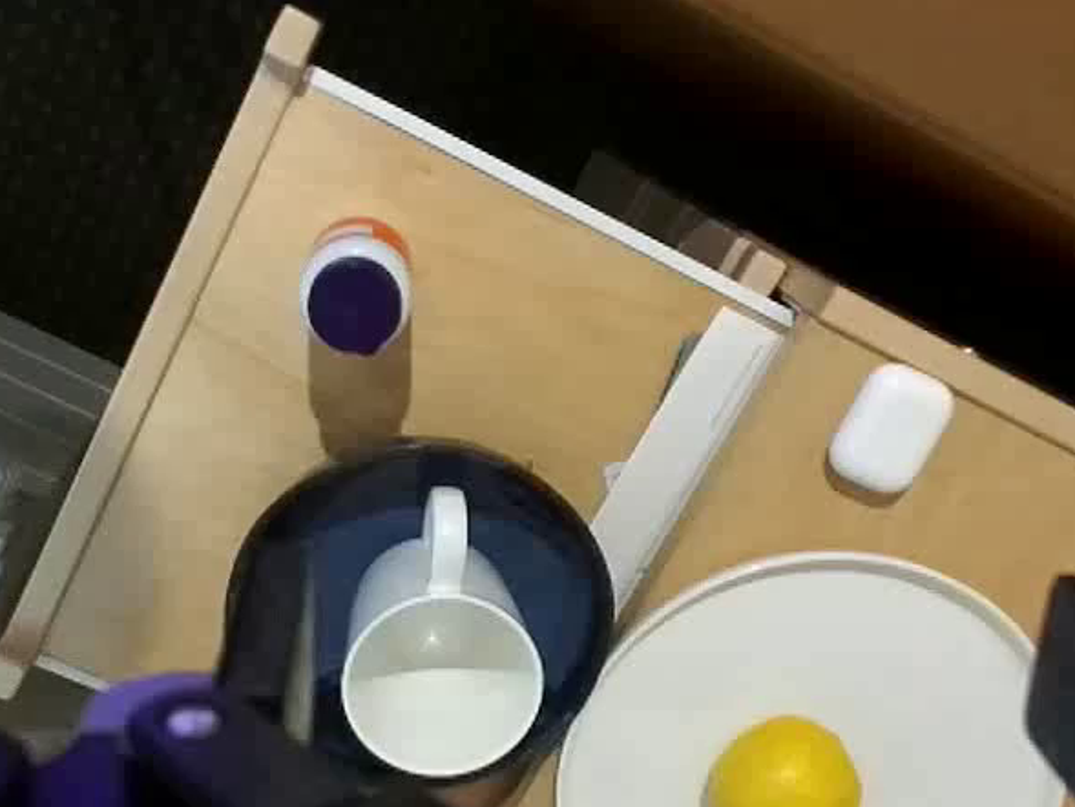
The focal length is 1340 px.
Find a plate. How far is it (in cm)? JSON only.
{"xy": [847, 641], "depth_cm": 67.8}
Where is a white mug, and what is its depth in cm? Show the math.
Pixel: (440, 678)
Edge pixels: (379, 555), (481, 766)
Size in pixels = sqrt((481 - 379)^2 + (766 - 555)^2) = 234 px
Physical size ≈ 11.4 cm
Distance = focal length * physical size / size in pixels = 1340 * 11.4 / 234 = 65.3 cm
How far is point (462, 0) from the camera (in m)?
1.32
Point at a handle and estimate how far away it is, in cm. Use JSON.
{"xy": [449, 508], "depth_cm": 63.4}
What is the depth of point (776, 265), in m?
0.68
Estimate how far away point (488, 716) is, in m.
0.64
